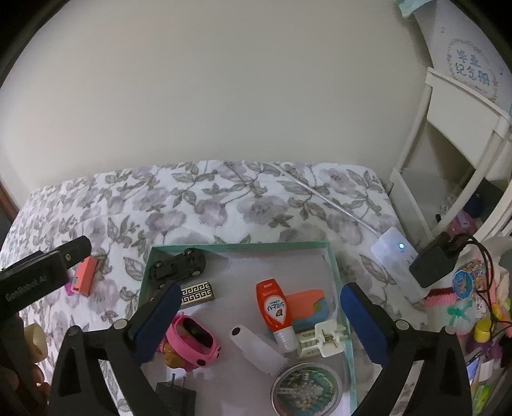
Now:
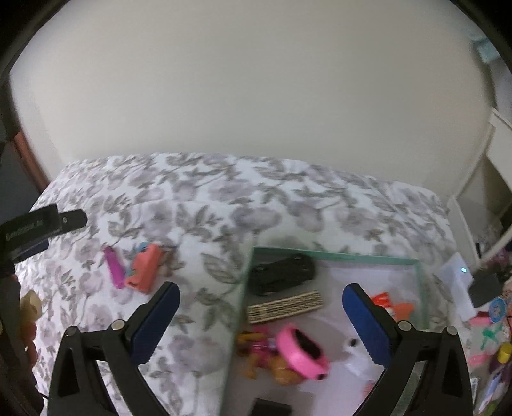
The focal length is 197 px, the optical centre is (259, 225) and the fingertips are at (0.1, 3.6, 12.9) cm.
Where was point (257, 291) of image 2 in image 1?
[153, 284]
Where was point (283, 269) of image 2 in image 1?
[175, 264]
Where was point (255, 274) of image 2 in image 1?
[154, 270]
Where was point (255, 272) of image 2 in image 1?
[154, 268]
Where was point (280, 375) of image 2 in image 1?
[166, 358]
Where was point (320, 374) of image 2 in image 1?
[199, 360]
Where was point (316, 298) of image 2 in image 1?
[207, 288]
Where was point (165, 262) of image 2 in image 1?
[99, 268]
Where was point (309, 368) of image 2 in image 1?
[189, 354]
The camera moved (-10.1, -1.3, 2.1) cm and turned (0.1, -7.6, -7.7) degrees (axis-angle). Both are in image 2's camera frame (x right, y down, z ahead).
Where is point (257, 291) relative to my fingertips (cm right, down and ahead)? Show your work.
In image 1: (153, 284)
Lens distortion: too large to triangulate
Depth ≈ 19.5 cm
Right of the camera ≈ -0.3 cm
Down from the camera ≈ 6.7 cm
From the fingertips = (right, down, depth) - fingertips = (-0.3, 6.7, 19.5) - (0.1, 3.6, 12.9) = (-0.4, 3.1, 6.6) cm
Is that point where the fingertips would close? no
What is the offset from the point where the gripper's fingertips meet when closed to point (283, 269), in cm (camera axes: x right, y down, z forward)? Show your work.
In image 1: (175, 264)
Lens distortion: too large to triangulate
Depth ≈ 20.7 cm
Right of the camera = (x - centre x) · depth / focal length = (283 - 259) · 20.7 / 197 = 2.5 cm
Down from the camera = (y - centre y) · depth / focal length = (269 - 225) · 20.7 / 197 = 4.6 cm
From the fingertips = (right, down, depth) - fingertips = (2.5, 4.6, 20.7) - (0.1, 3.6, 12.9) = (2.4, 1.0, 7.8) cm
Is that point where the fingertips would close? no
